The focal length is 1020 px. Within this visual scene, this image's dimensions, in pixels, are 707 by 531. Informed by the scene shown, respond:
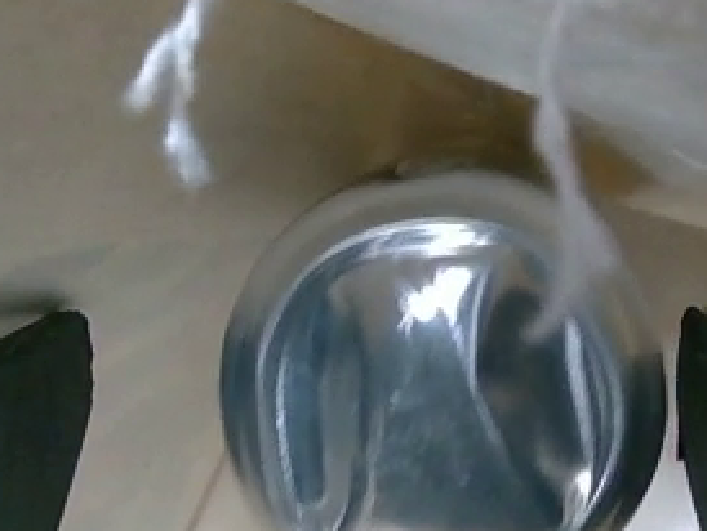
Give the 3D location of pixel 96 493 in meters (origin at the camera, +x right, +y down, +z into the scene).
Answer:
(-0.050, 0.045, 0.206)

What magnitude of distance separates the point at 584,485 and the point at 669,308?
0.142 meters

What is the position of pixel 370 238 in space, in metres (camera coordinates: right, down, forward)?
(0.002, -0.003, 0.116)

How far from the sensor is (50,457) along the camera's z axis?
0.451 feet

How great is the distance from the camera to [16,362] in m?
0.125

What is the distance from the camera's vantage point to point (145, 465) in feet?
0.737

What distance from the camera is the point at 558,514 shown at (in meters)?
0.117

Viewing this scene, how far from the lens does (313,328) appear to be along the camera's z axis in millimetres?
120

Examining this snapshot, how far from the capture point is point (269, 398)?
0.122m

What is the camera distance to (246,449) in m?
0.124

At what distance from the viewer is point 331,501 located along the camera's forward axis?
4.76 inches

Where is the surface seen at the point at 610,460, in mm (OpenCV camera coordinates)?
(30, 22, 117)

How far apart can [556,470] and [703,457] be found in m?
0.027

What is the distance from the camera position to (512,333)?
0.377ft
